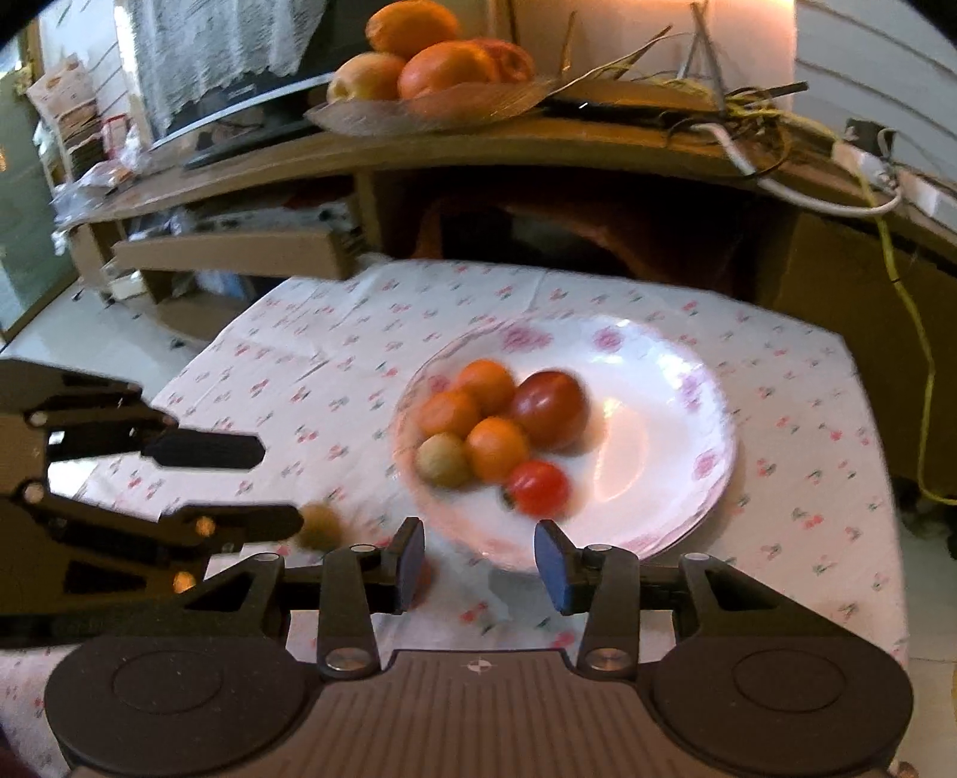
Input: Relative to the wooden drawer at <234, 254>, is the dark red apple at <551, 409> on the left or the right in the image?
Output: right
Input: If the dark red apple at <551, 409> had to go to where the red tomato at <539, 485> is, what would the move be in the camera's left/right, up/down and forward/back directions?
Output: left 9 mm, down 35 mm, back 21 mm
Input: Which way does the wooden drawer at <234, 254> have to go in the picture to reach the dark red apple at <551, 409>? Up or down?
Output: down
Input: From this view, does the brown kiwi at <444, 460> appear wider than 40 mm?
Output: no
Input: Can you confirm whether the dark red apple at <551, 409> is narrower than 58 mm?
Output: yes
